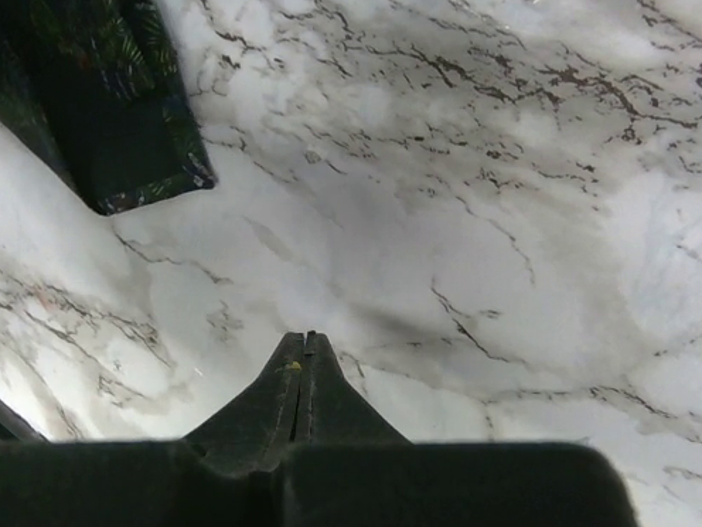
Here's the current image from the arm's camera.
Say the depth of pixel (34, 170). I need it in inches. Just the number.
8.6

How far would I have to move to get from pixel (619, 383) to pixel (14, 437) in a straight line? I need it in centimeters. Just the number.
31.8

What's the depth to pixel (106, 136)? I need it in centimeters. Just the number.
18.2

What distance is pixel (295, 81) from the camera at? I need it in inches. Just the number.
6.1

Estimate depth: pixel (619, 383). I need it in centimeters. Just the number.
14.3

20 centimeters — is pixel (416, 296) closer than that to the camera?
Yes

